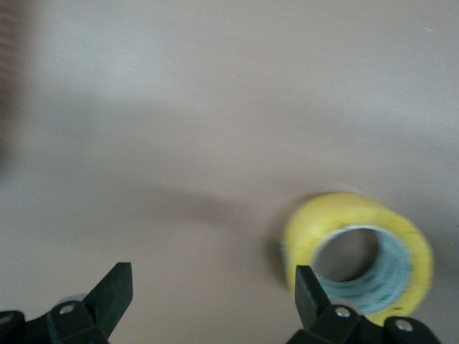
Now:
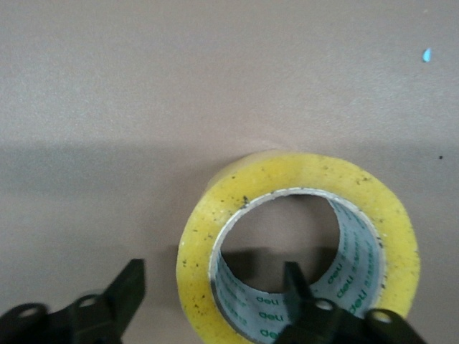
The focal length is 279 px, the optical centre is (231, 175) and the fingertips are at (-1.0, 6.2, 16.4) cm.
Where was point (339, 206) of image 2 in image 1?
[388, 239]
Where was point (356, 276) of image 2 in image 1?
[386, 282]
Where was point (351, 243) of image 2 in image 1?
[388, 262]
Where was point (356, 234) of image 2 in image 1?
[393, 258]
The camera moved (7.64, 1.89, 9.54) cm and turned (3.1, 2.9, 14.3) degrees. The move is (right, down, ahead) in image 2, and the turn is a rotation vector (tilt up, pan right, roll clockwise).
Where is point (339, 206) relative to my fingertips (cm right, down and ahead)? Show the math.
Same point in image 1: (388, 239)
Lens distortion: small
Without the rotation = (388, 239) rotated by (-3.1, -2.9, -14.3) degrees = (384, 214)
Parallax in x = 384 − 339 = 45 px
Pixels from centre = 384 − 231 = 153 px
Depth = (focal length × move right − pixels from centre × move ahead) ÷ parallax = (279 × 7.64 − 153 × 9.54) ÷ 45 = (2131.56 − 1459.62) ÷ 45 = 671.94 ÷ 45 = 14.9 cm
Right of the camera = (x − centre x) × depth ÷ focal length = (339 − 231) × 14.9 ÷ 279 = 5.8 cm
Down from the camera = (y − centre y) × depth ÷ focal length = (206 − 175) × 14.9 ÷ 279 = 1.7 cm
Offset = (right, down, depth) − fingertips = (5.8, 1.7, 14.9) − (-1.0, 6.2, 16.4) = (6.8, -4.5, -1.5) cm
Between the fingers? no
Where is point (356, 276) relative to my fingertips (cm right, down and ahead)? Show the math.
Same point in image 1: (386, 282)
Lens distortion: small
Without the rotation = (386, 282) rotated by (-3.1, -2.9, -14.3) degrees = (394, 256)
Parallax in x = 394 − 356 = 38 px
Pixels from centre = 394 − 231 = 163 px
Depth = (focal length × move right − pixels from centre × move ahead) ÷ parallax = (279 × 7.64 − 163 × 9.54) ÷ 38 = (2131.56 − 1555.02) ÷ 38 = 576.54 ÷ 38 = 15.2 cm
Right of the camera = (x − centre x) × depth ÷ focal length = (356 − 231) × 15.2 ÷ 279 = 6.8 cm
Down from the camera = (y − centre y) × depth ÷ focal length = (276 − 175) × 15.2 ÷ 279 = 5.5 cm
Offset = (right, down, depth) − fingertips = (6.8, 5.5, 15.2) − (-1.0, 6.2, 16.4) = (7.8, -0.7, -1.2) cm
Between the fingers? no
